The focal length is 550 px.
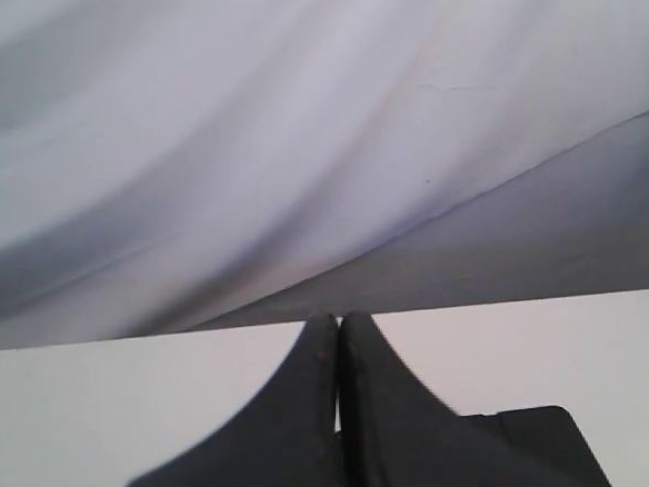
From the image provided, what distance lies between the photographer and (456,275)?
3.457 ft

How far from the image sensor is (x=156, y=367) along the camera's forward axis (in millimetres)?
684

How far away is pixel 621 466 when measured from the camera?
1.647 feet

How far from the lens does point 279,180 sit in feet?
3.033

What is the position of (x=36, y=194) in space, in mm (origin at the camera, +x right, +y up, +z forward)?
(-466, 80, 899)

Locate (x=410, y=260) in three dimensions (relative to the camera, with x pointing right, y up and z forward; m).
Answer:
(0.163, -0.032, 1.030)

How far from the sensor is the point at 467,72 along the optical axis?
2.825 ft

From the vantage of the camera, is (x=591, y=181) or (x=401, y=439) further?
(x=591, y=181)

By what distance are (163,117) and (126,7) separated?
16.1cm

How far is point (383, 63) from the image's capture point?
0.845 metres

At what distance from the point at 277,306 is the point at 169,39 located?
1.674 ft

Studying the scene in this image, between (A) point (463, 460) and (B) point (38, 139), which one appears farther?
(B) point (38, 139)

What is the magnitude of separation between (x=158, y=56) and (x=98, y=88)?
4.12 inches

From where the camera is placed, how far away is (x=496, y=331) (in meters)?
0.677

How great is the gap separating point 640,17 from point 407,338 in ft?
2.041

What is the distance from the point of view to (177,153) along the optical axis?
887 mm

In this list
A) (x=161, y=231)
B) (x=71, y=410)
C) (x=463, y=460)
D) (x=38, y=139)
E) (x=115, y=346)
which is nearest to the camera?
(x=463, y=460)

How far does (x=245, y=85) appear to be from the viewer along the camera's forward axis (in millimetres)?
843

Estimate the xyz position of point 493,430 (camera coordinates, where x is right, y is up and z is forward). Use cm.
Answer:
(14.8, -16.3, 48.4)

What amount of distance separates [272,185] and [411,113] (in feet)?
0.852

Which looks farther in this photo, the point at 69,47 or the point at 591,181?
the point at 591,181

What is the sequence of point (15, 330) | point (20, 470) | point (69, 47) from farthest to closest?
point (15, 330) > point (69, 47) > point (20, 470)

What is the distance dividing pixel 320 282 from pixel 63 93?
0.530 metres
